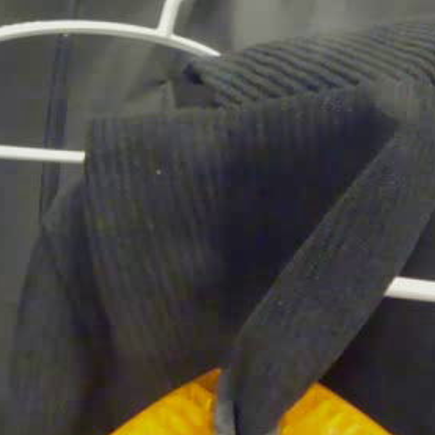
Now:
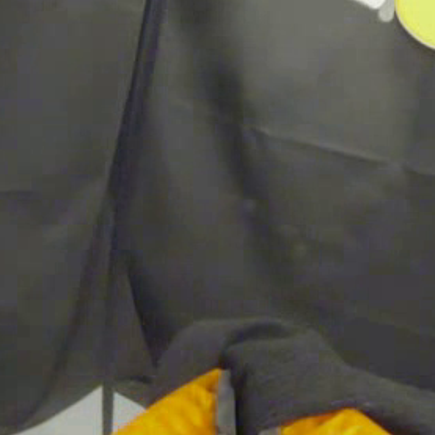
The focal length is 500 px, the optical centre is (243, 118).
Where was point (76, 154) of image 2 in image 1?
hidden
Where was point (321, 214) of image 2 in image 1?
hidden
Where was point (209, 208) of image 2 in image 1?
hidden
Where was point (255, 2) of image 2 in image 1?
hidden
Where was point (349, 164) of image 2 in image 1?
hidden
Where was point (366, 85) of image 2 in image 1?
hidden
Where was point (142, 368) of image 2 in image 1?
out of view
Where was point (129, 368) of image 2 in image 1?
out of view
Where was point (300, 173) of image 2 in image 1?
hidden
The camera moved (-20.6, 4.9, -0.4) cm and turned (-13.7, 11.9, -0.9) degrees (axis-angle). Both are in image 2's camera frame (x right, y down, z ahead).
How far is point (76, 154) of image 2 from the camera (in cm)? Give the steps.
Match in image 1: hidden, so can't triangulate
Estimated depth ≈ 91.5 cm
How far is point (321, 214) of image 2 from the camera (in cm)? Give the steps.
Match in image 1: hidden, so can't triangulate
Estimated depth ≈ 91.1 cm
